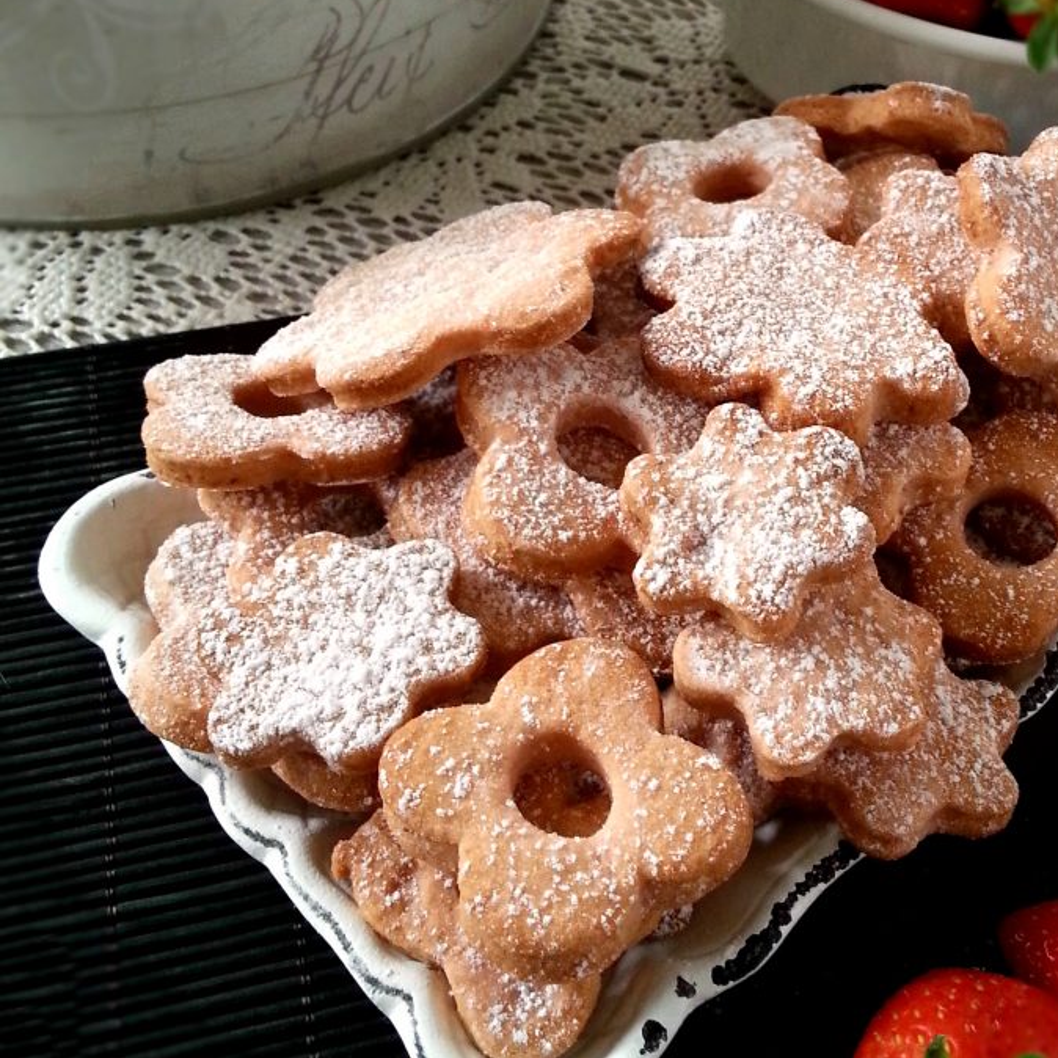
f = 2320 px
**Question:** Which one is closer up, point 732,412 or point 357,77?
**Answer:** Point 732,412

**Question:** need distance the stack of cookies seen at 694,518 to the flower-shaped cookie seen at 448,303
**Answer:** Approximately 0.054 m

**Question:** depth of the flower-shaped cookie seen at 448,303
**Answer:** Approximately 0.348 m

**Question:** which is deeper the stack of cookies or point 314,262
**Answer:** Point 314,262

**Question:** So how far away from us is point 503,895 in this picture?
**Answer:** Approximately 0.304 m

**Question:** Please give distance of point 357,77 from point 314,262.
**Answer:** Approximately 0.038 m

